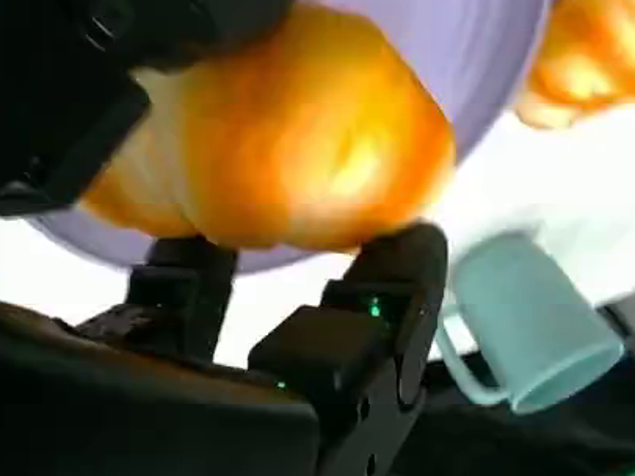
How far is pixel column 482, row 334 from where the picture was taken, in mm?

381

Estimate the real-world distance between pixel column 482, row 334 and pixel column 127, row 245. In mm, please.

236

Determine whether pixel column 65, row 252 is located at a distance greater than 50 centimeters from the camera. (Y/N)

N

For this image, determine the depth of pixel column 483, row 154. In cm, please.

31.7

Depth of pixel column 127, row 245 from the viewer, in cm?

23.4

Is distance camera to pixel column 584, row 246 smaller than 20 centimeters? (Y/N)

N

